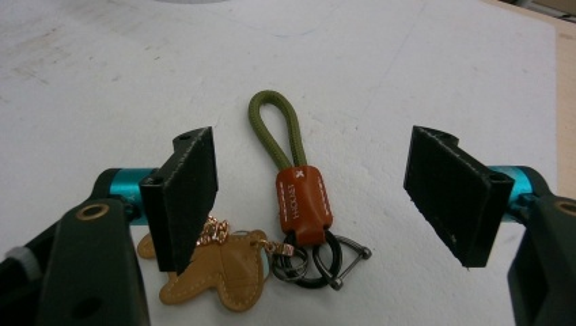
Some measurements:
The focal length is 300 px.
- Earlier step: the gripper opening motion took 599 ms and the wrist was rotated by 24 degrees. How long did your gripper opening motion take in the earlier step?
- Your gripper opening motion took 599 ms.
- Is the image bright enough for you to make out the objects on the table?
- Yes, the lighting is fairly even and the objects on the table are clearly visible.
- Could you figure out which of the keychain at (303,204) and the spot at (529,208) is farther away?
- The keychain at (303,204).
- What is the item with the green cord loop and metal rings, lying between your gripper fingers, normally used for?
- Holding keys together
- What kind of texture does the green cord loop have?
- Braided or woven
